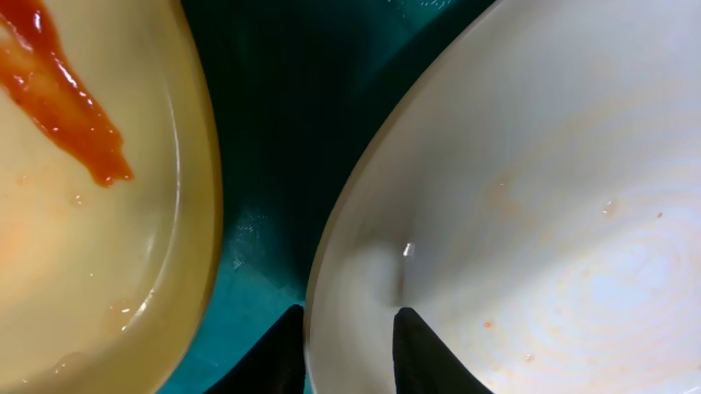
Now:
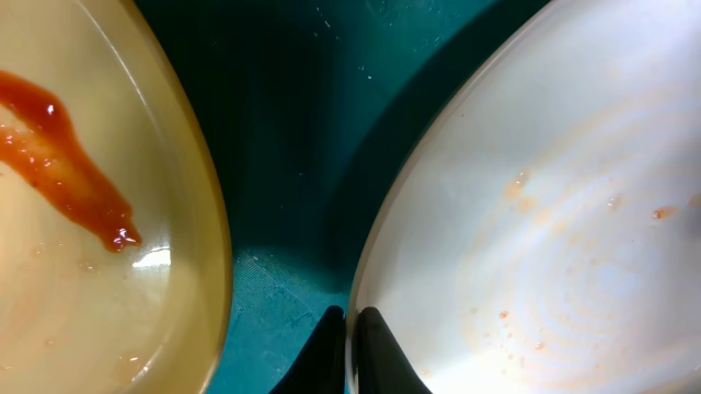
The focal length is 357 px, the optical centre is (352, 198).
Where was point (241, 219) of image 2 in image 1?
[240, 161]
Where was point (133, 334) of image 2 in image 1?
[122, 280]
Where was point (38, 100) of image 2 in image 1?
[25, 5]
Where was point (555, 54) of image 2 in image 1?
out of view
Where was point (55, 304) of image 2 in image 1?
[41, 240]
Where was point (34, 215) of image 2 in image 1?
[19, 137]
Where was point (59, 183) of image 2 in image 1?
[45, 102]
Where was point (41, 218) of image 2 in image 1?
[26, 141]
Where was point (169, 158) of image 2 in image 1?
[163, 81]
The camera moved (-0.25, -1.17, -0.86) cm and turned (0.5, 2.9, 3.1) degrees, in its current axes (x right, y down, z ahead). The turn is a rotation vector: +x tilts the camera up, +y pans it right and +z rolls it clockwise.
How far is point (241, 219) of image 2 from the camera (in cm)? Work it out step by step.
Same point in image 1: (240, 161)
Lens distortion: small
With the camera's turn undone = (240, 161) rotated by (-0.5, -2.9, -3.1) degrees = (218, 170)
Shift in y = 170 - 219 = -49 px
Pixels from centre = 170 - 198 = -28 px
Depth = (focal length * move down - pixels from centre * move ahead) / shift = (357 * (-1.17) - (-28) * (-0.86)) / (-49) = (-417.69 - 24.08) / (-49) = -441.77 / (-49) = 9.0 cm
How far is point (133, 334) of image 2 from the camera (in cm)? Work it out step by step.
Same point in image 1: (122, 280)
Lens distortion: small
With the camera's turn undone = (122, 280) rotated by (-0.5, -2.9, -3.1) degrees = (100, 299)
Shift in y = 299 - 334 = -35 px
Pixels from centre = 299 - 198 = 101 px
Depth = (focal length * move down - pixels from centre * move ahead) / shift = (357 * (-1.17) - 101 * (-0.86)) / (-35) = (-417.69 - (-86.86)) / (-35) = -330.83 / (-35) = 9.5 cm
